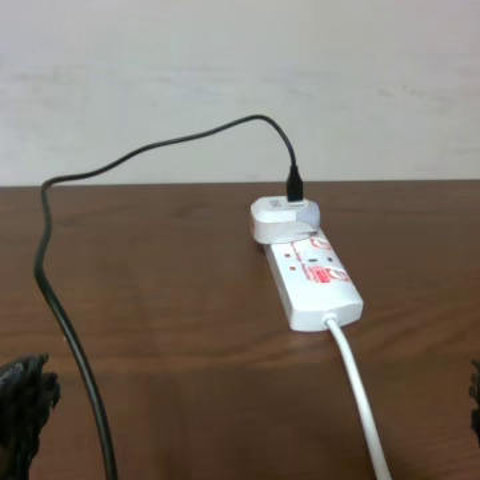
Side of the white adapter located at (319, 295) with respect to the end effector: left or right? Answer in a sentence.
Horizontally, the white adapter located at (319, 295) is offset from the gripper to the right.
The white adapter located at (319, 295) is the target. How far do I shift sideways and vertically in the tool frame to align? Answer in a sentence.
The in-plane displacement from the gripper axis to the white adapter located at (319, 295) amounts to 53mm to the right and 118mm down.
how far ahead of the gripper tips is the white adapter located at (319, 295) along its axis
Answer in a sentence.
In the pointing direction, the distance still to close between the jaws and the white adapter located at (319, 295) is 230mm.
